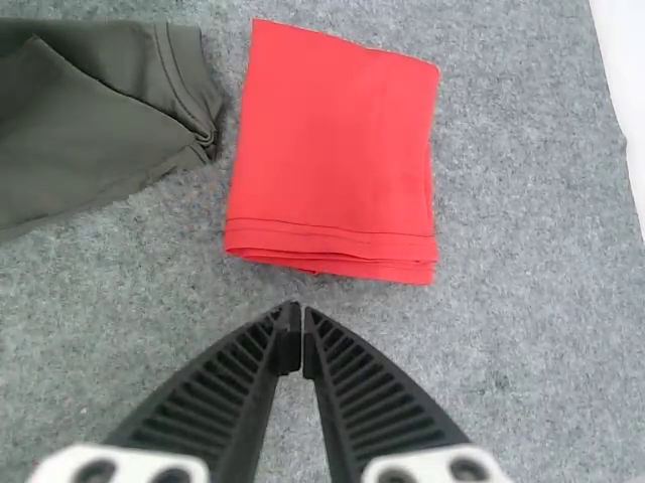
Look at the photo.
The distance from the camera to the spot at (419, 34) is 377 millimeters.
The 3D distance between the spot at (565, 376) and the spot at (419, 34) comes to 307 millimeters.
By my estimate, the spot at (565, 376) is 375 millimeters from the camera.
Measured from the camera, the closer of the spot at (453, 360) and the spot at (567, 165) is the spot at (453, 360).
